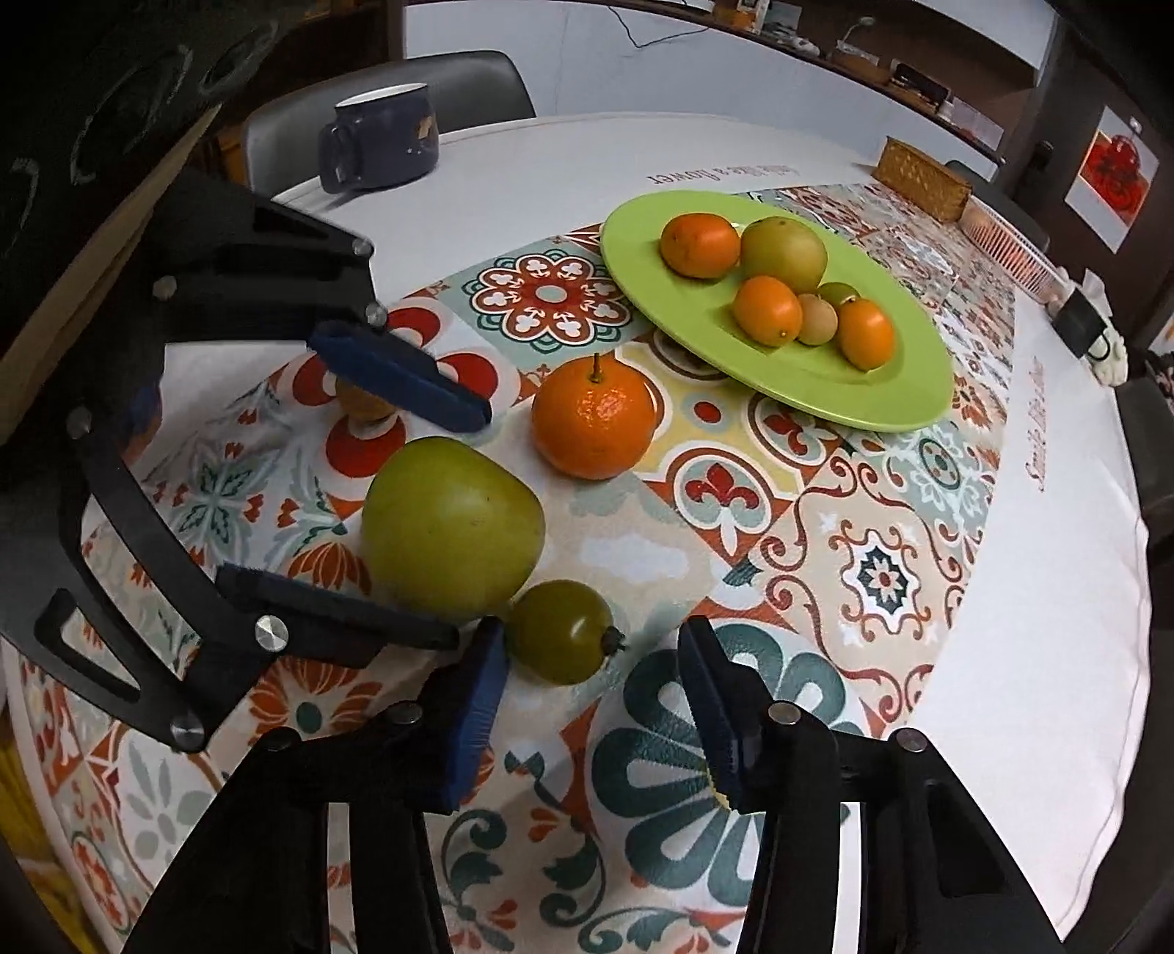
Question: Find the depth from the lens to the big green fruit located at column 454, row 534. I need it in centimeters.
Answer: 9.9 centimeters

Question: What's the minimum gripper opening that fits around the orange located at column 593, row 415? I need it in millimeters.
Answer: 39 millimeters

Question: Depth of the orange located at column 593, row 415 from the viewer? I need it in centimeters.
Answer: 13.3 centimeters

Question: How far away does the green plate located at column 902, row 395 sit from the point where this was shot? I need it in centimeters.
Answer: 18.1 centimeters

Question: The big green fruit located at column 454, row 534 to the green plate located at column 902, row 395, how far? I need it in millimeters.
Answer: 210 millimeters

